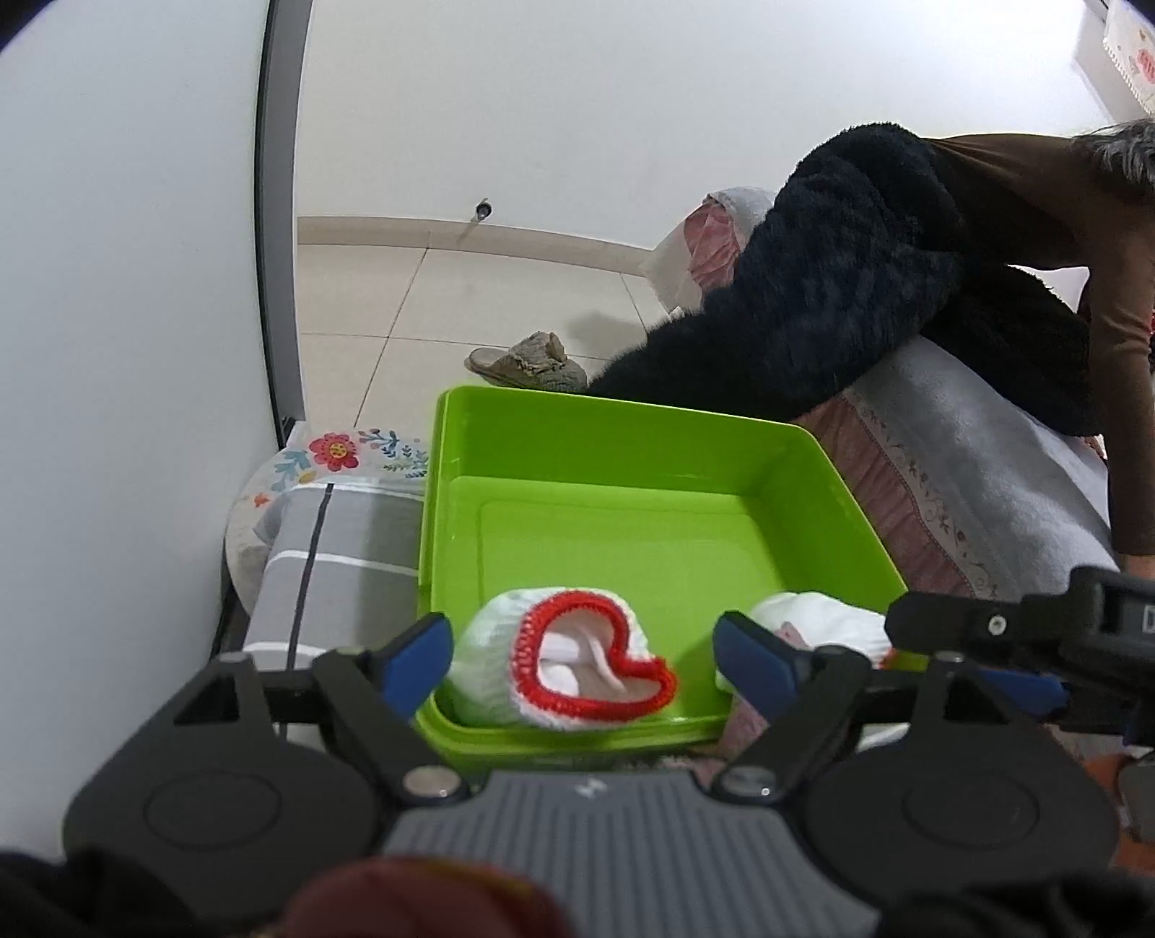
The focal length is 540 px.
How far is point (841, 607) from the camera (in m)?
0.237
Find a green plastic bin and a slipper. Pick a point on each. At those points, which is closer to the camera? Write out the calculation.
Green plastic bin: pixel (650, 448), depth ≈ 34.0 cm
Slipper: pixel (528, 361), depth ≈ 95.7 cm
Depths: 34.0 < 95.7
Answer: green plastic bin
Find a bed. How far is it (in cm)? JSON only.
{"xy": [975, 462], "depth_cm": 38.9}
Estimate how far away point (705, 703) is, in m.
0.250
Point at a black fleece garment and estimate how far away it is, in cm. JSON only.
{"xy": [867, 289], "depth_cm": 41.8}
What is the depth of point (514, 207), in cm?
133.2
